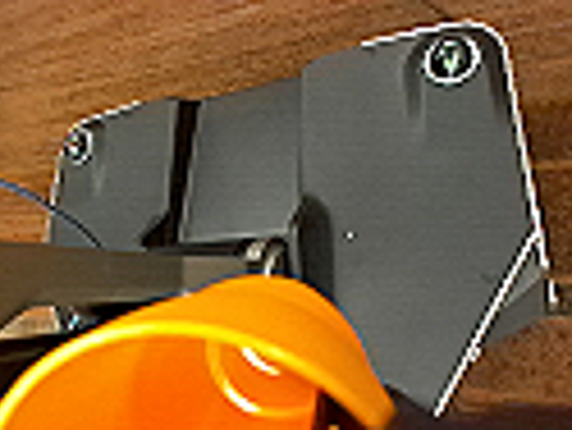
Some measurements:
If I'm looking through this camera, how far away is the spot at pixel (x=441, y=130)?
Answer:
0.432 m.
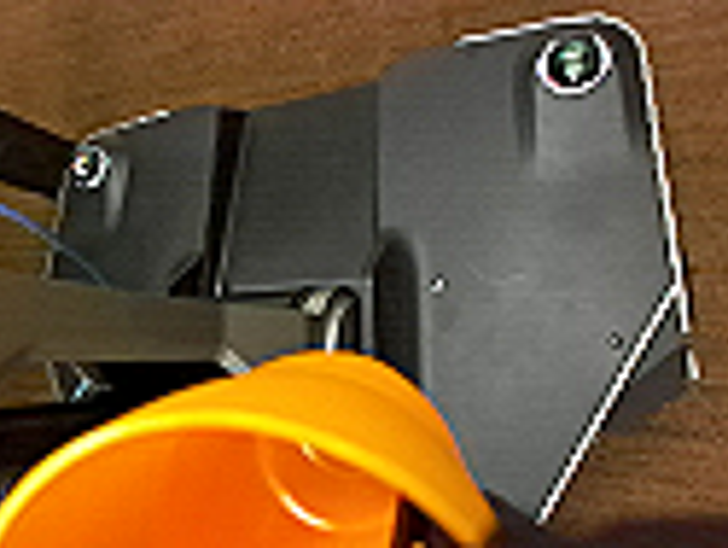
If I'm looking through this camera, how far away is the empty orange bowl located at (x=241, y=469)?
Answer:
0.141 m.
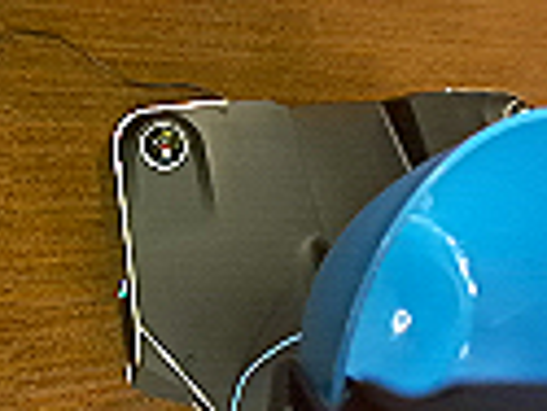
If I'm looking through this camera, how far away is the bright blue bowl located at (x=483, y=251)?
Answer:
0.181 m.
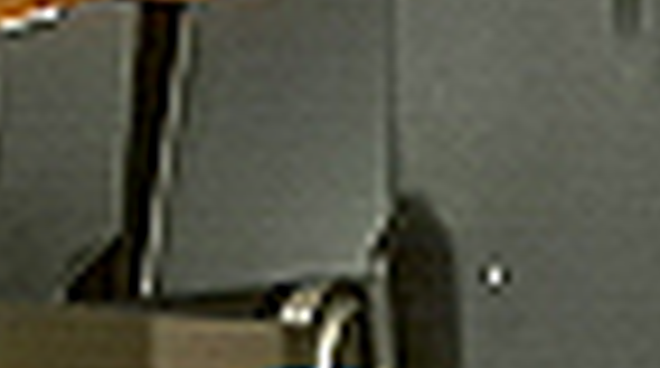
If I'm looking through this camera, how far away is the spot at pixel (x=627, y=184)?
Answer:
0.425 m.
